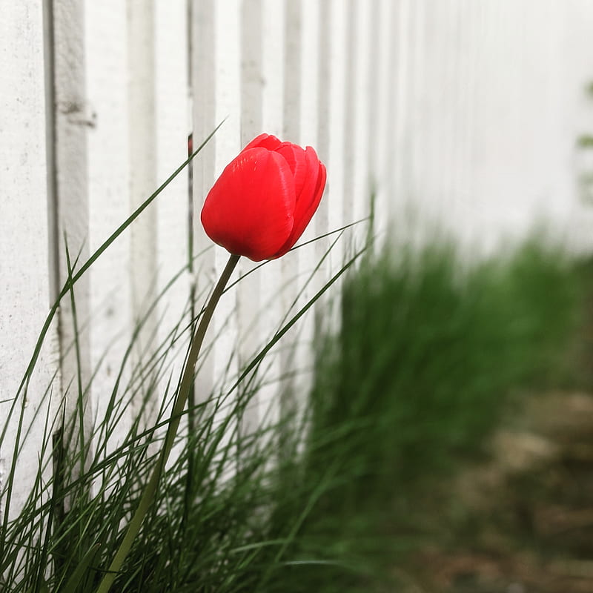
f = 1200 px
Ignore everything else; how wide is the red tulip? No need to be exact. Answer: Approximately 45 millimeters.
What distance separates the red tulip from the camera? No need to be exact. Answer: Approximately 527 millimeters.
